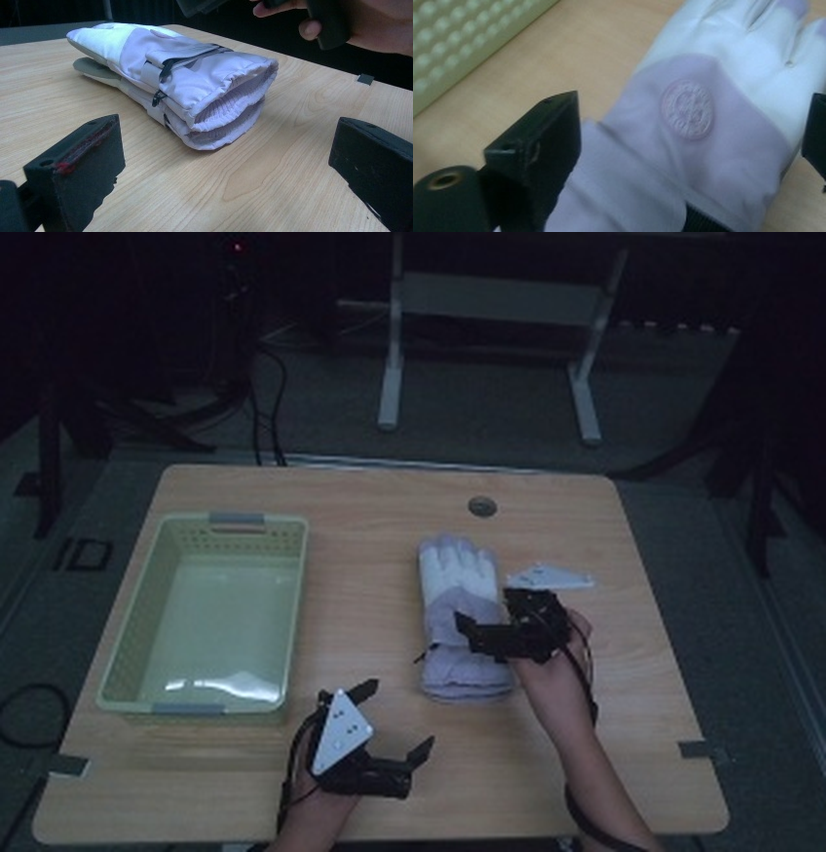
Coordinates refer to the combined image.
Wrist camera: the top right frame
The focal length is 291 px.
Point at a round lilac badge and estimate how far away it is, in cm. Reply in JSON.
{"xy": [686, 109], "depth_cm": 14.4}
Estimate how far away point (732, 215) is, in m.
0.12
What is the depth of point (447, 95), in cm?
25.9
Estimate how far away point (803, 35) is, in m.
0.17
